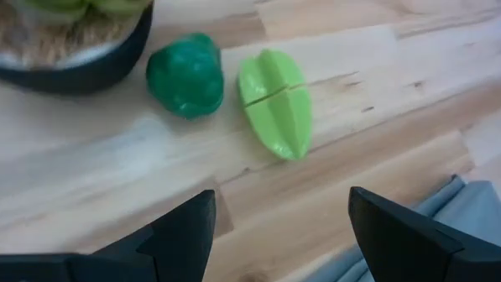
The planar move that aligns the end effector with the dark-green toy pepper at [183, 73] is 52 mm to the left and 45 mm up.
